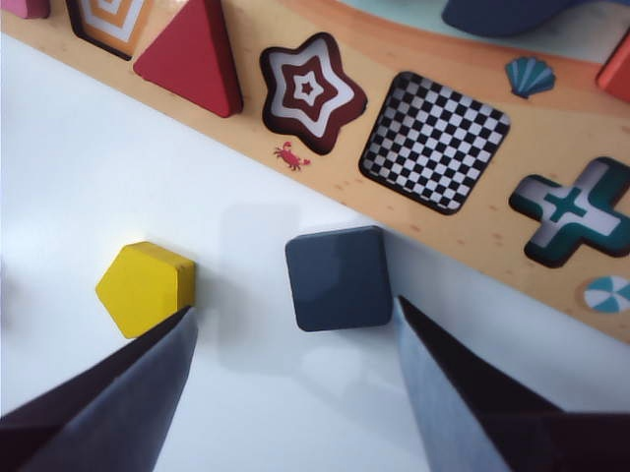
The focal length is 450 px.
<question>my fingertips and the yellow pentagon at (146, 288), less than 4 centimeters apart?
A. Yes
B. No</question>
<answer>B.</answer>
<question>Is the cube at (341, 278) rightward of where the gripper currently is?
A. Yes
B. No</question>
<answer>A.</answer>
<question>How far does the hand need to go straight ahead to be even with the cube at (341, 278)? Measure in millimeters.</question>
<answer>11 millimeters</answer>
